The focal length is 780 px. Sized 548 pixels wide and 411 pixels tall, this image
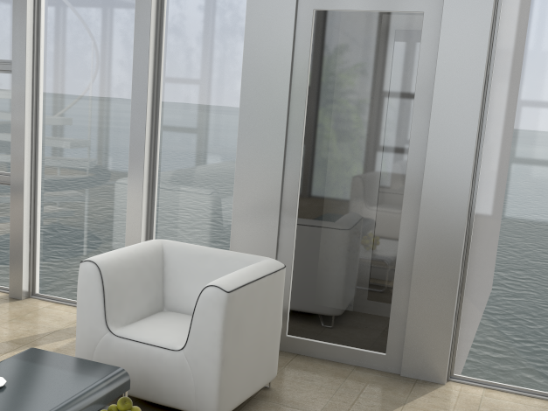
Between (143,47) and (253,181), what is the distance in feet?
3.52

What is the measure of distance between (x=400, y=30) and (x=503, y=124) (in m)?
0.74

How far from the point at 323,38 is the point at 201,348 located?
6.40ft

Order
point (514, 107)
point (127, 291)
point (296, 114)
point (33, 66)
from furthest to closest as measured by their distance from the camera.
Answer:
point (33, 66) > point (296, 114) > point (514, 107) > point (127, 291)

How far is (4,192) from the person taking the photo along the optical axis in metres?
5.36

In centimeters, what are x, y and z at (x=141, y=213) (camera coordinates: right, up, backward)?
(-84, -5, -488)

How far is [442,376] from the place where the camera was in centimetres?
436

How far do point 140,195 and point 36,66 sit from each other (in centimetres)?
117

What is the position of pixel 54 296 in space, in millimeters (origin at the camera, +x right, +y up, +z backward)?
(-1534, -638, -5317)

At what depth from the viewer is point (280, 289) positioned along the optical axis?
3.87m

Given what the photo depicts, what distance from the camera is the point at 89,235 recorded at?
5.16 meters

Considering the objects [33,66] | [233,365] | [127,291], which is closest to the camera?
[233,365]

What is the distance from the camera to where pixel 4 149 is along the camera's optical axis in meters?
5.31

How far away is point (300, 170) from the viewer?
452 cm

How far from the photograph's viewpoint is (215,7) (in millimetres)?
4680

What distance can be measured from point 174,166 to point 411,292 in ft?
5.45

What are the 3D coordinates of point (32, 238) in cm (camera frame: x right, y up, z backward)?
(-168, -23, -530)

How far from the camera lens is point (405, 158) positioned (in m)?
4.32

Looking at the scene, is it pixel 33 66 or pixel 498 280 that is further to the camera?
pixel 33 66

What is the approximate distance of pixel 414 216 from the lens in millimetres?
4329

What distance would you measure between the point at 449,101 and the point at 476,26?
397mm

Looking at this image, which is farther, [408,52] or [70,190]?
[70,190]
